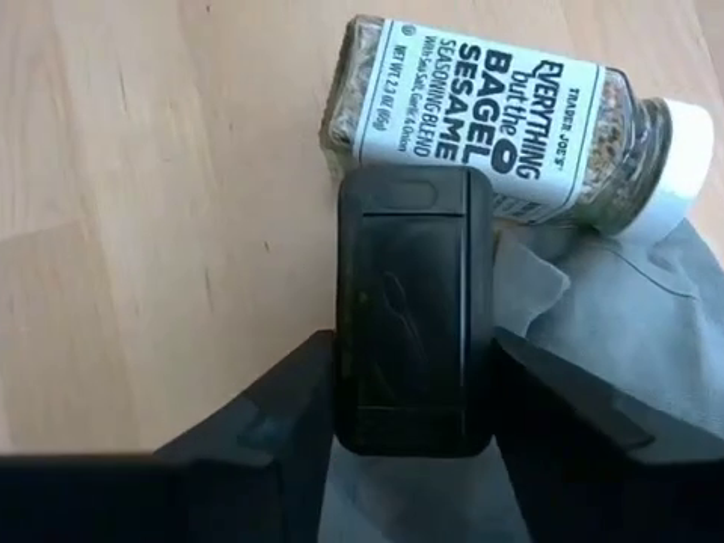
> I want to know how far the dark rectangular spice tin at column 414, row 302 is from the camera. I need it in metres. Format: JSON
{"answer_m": 0.095}
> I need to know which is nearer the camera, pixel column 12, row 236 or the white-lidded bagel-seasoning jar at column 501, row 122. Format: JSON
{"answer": "white-lidded bagel-seasoning jar at column 501, row 122"}
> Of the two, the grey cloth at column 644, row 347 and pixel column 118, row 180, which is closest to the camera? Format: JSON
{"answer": "grey cloth at column 644, row 347"}
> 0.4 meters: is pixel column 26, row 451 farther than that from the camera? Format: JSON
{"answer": false}
